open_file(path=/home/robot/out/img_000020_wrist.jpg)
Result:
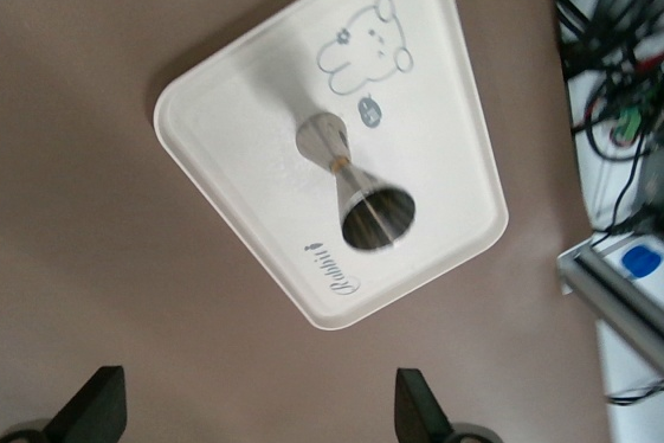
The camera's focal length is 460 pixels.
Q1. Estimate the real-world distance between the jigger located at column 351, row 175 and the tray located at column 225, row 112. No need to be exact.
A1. 10cm

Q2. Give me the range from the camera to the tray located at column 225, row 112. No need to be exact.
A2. 32cm

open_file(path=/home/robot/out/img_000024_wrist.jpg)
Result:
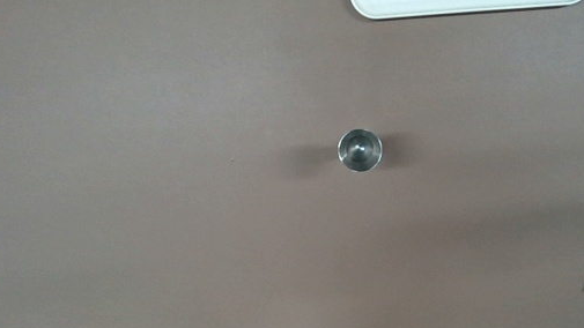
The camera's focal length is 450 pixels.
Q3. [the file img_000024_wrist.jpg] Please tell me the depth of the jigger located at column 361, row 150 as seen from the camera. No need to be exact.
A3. 49cm

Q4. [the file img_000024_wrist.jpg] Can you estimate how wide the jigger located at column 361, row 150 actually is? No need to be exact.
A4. 5cm

